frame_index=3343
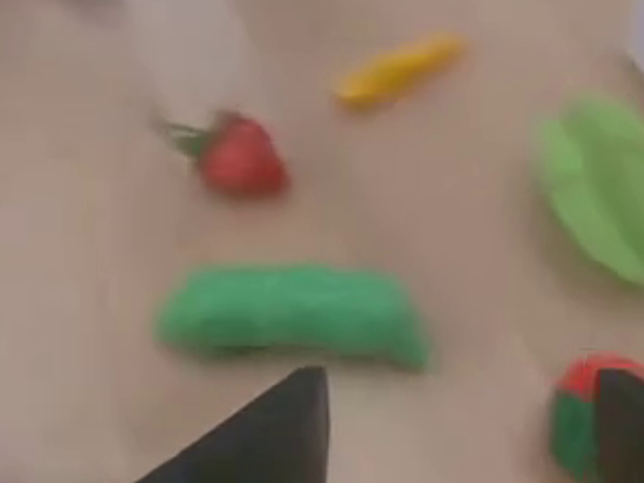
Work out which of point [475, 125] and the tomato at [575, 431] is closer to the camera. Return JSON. {"result": "tomato at [575, 431]"}
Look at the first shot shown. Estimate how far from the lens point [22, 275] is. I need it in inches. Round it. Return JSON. {"result_in": 11}
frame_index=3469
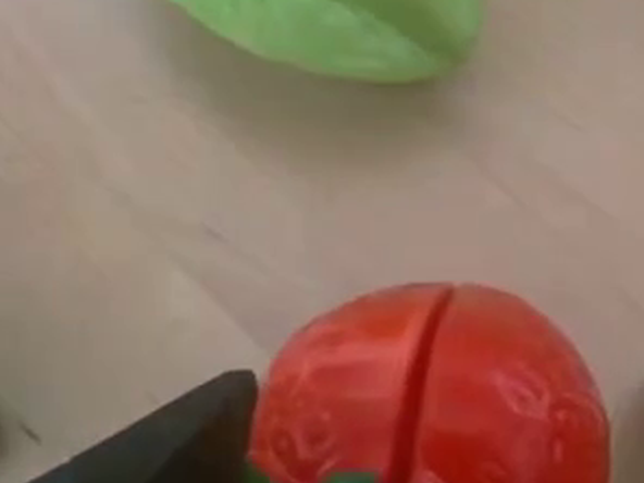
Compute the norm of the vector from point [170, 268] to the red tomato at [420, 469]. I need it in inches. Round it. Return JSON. {"result_in": 3}
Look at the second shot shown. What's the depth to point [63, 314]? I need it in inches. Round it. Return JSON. {"result_in": 5}
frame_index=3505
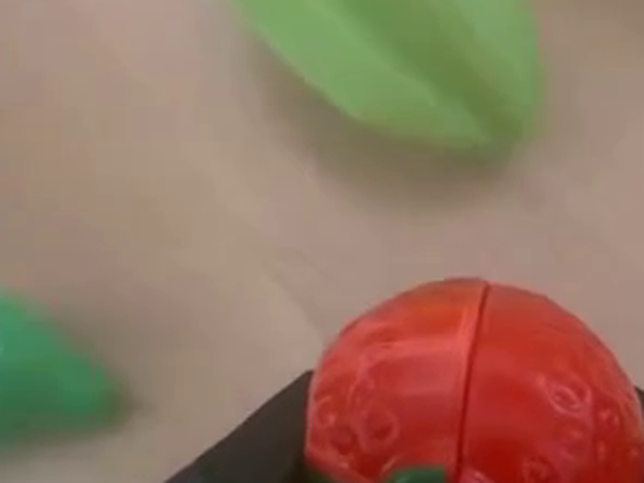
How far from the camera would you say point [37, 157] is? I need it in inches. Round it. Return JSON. {"result_in": 6}
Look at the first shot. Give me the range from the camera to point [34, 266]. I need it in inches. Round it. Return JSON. {"result_in": 11}
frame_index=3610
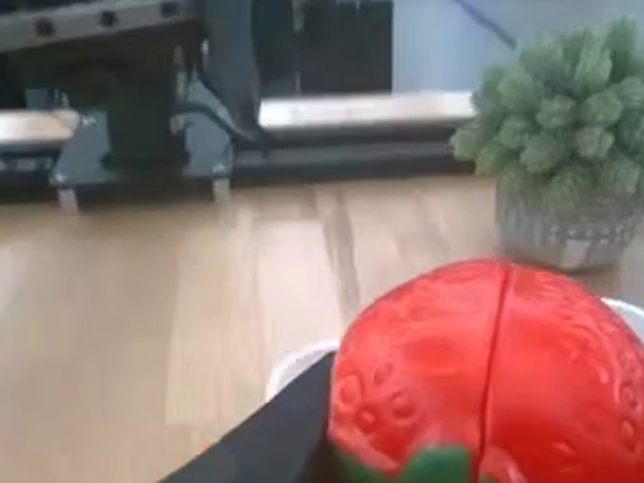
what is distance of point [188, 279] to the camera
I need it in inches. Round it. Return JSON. {"result_in": 18}
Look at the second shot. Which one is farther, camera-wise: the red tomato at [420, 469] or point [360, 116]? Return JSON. {"result": "point [360, 116]"}
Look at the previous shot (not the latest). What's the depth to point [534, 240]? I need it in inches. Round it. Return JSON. {"result_in": 5}
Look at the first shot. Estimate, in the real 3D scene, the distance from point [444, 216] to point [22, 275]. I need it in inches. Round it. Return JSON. {"result_in": 6}
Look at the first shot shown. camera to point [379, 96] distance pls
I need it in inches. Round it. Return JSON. {"result_in": 12}
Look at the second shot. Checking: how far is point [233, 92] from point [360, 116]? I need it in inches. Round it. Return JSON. {"result_in": 1}
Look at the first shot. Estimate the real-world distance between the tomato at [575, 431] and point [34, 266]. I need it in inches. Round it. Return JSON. {"result_in": 8}
